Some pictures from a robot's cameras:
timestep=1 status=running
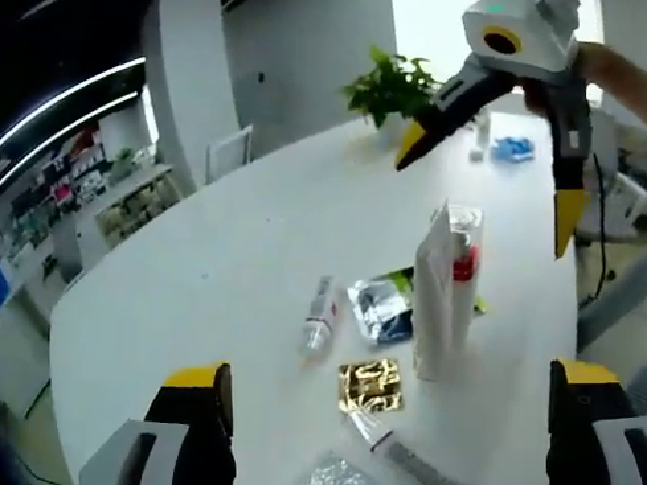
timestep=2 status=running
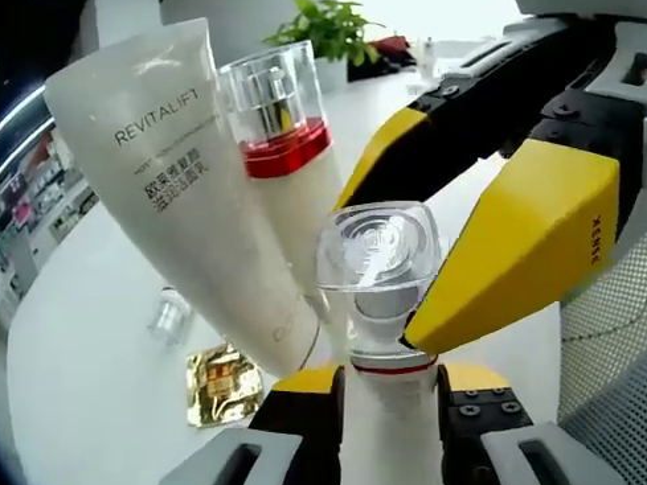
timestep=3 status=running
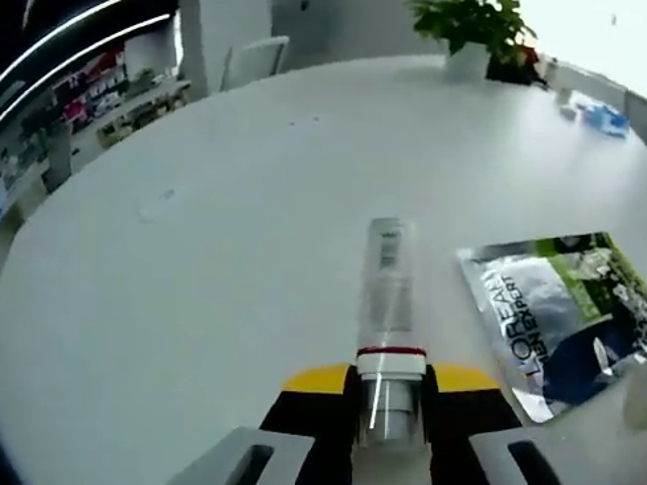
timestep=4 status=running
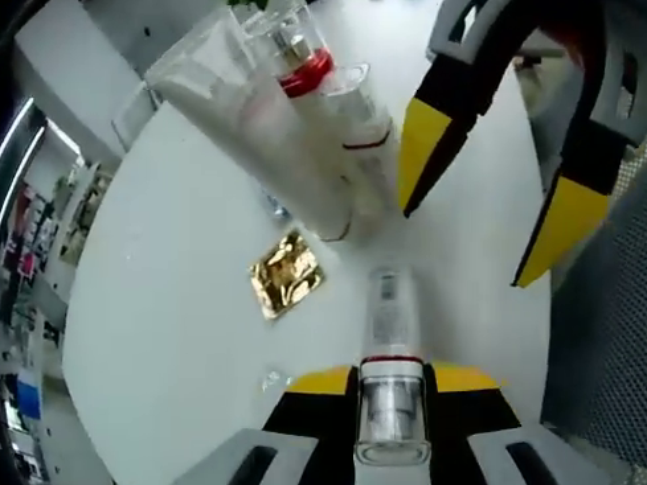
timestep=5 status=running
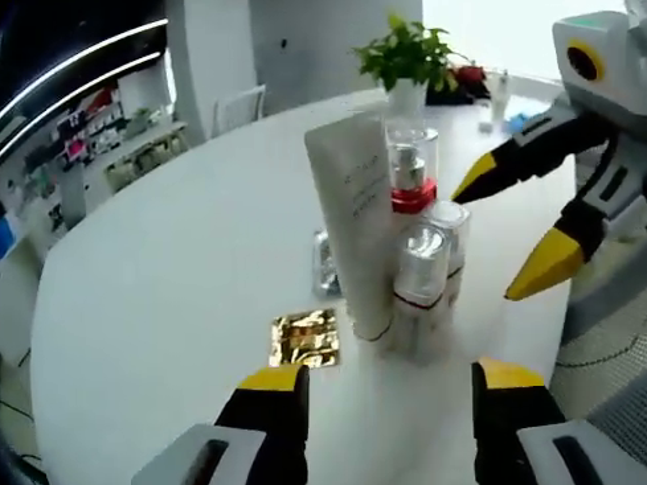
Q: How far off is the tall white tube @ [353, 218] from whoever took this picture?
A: approximately 13.6 centimeters
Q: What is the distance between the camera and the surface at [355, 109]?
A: approximately 101.8 centimeters
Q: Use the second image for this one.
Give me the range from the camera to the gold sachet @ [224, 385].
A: approximately 17.1 centimeters
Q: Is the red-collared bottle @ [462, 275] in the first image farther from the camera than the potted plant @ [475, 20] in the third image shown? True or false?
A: false
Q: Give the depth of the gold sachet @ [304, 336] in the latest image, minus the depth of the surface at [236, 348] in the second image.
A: 13.9 centimeters
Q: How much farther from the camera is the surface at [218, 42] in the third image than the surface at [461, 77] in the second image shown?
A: 168.6 centimeters
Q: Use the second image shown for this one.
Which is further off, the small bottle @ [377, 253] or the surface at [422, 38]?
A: the surface at [422, 38]
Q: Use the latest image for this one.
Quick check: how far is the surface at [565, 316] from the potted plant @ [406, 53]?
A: approximately 92.0 centimeters
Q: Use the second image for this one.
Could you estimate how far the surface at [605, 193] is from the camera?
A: approximately 2.5 centimeters
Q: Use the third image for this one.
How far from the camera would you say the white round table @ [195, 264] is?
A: approximately 19.3 centimeters
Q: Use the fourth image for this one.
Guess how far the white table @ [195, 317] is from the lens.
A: approximately 27.7 centimeters
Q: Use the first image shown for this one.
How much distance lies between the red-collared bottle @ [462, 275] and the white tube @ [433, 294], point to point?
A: approximately 5.9 centimeters
